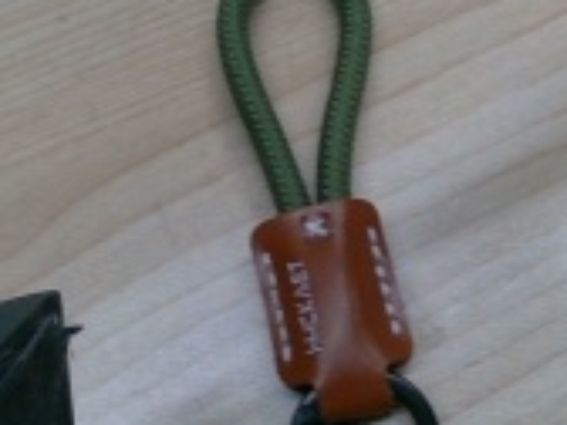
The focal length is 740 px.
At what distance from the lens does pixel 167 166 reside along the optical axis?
0.157 meters

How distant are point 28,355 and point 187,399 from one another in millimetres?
62

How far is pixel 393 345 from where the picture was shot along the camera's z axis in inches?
5.23

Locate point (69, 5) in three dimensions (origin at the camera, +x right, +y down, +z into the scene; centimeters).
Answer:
(-4.9, -4.7, 17.3)

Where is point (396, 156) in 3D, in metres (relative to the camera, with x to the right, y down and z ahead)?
(0.023, -0.011, 0.154)

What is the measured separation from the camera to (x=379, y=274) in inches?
5.40

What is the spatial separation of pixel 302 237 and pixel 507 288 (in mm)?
42

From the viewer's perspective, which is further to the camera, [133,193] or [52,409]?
[133,193]

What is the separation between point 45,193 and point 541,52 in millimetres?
110

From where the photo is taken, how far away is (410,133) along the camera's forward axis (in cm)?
15.6

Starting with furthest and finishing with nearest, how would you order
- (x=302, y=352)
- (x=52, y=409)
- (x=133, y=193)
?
(x=133, y=193), (x=302, y=352), (x=52, y=409)

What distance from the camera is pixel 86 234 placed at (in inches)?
6.03

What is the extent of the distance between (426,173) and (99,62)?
0.251 feet

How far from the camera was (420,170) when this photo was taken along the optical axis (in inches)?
6.00

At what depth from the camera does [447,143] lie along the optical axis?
15.4 cm

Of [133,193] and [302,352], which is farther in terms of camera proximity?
[133,193]

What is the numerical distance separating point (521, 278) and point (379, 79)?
0.052 metres

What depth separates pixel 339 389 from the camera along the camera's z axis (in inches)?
5.16

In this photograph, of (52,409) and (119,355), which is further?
(119,355)

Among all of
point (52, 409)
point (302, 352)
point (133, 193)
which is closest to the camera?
point (52, 409)

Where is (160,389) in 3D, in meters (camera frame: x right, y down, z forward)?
(-0.024, 0.035, 0.141)

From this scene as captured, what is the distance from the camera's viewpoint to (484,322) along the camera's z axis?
0.140 meters

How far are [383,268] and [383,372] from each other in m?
0.020
